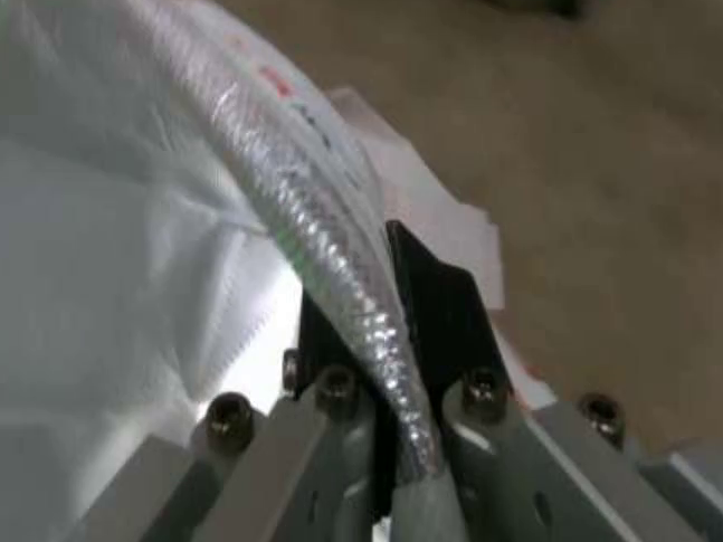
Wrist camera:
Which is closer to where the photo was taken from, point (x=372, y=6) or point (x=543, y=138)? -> point (x=543, y=138)
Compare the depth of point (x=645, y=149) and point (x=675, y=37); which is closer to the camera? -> point (x=645, y=149)
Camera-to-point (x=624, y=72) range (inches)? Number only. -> 29.9
